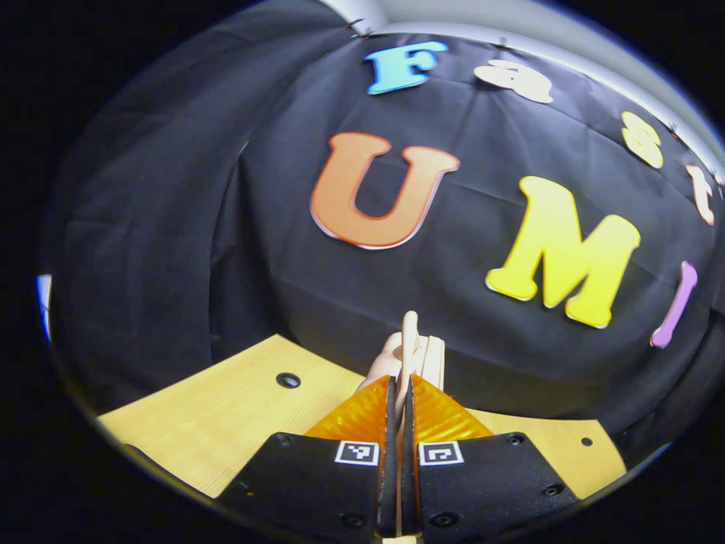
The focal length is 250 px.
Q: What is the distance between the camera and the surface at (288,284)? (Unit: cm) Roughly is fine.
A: 56 cm
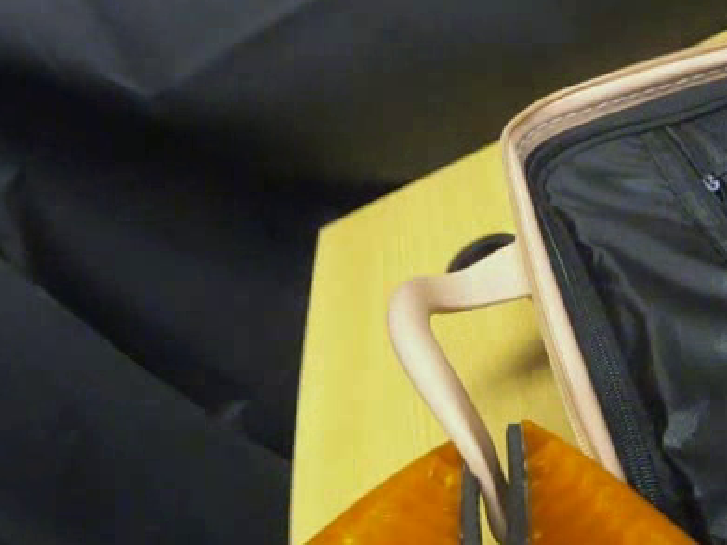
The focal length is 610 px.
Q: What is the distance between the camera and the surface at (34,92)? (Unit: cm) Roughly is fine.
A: 38 cm
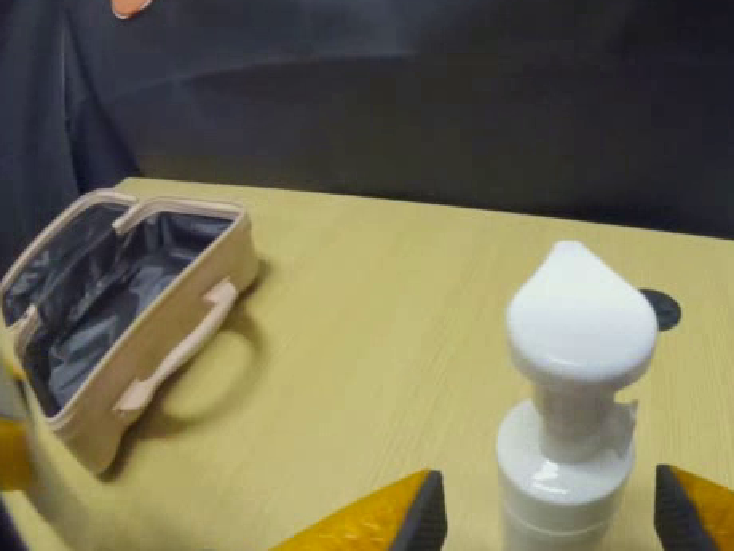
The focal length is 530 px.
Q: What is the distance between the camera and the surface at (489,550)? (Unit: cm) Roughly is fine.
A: 25 cm
